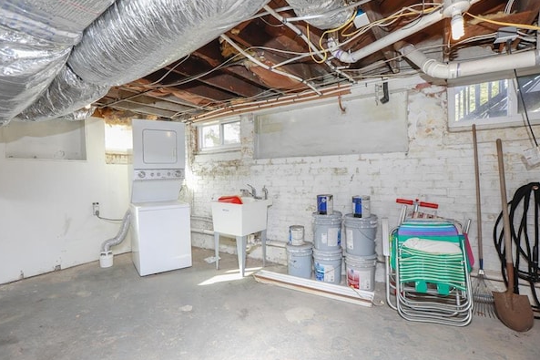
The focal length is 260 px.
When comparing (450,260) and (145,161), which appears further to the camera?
(145,161)

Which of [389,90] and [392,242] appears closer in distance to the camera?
[392,242]

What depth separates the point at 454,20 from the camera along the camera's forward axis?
1.45m

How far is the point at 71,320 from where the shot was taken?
7.28ft

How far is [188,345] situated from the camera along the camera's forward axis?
6.16ft

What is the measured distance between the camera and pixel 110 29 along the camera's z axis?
1.34 meters

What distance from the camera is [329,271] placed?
281 centimetres

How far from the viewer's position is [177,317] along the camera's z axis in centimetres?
225

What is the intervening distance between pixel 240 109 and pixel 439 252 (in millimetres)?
2972

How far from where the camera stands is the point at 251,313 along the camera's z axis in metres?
2.30

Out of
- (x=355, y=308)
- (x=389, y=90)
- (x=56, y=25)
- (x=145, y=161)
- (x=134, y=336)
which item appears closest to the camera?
(x=56, y=25)

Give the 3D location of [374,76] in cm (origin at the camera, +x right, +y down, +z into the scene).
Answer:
(110, -109, 284)

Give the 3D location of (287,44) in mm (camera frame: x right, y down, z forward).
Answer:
(143, -1130, 2233)

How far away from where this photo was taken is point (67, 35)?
48.5 inches

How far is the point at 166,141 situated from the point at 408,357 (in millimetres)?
3431

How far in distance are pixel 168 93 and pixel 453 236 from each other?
130 inches

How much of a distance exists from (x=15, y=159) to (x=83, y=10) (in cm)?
305

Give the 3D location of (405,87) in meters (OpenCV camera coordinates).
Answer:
(1.39, -0.94, 2.77)

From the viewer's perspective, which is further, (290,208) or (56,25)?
(290,208)

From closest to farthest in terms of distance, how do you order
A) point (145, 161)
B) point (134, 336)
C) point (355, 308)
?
1. point (134, 336)
2. point (355, 308)
3. point (145, 161)

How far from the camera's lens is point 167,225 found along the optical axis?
329 centimetres

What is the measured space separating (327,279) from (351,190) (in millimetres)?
1037

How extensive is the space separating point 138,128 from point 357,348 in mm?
3303
